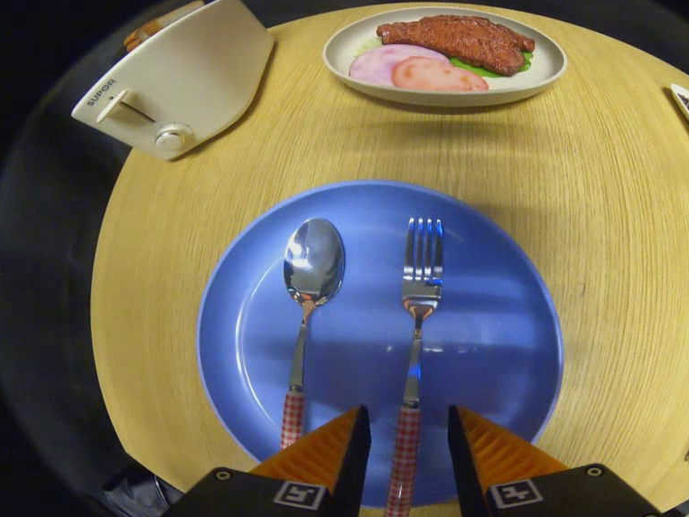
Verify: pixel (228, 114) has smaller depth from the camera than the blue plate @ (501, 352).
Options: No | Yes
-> No
